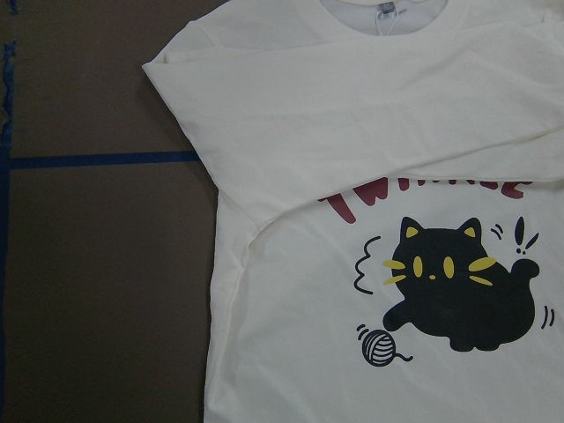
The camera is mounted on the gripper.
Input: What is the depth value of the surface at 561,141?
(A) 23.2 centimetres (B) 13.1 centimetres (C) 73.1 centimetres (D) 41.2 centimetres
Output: D
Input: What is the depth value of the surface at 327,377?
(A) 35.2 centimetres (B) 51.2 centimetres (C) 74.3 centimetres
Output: A
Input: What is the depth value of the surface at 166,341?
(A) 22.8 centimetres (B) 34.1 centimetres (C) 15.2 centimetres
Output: B
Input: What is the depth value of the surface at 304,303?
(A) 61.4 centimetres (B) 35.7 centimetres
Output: B
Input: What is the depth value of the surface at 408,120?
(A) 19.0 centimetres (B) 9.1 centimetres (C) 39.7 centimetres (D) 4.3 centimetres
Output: C
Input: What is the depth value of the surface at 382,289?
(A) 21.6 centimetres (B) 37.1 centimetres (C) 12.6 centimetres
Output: B
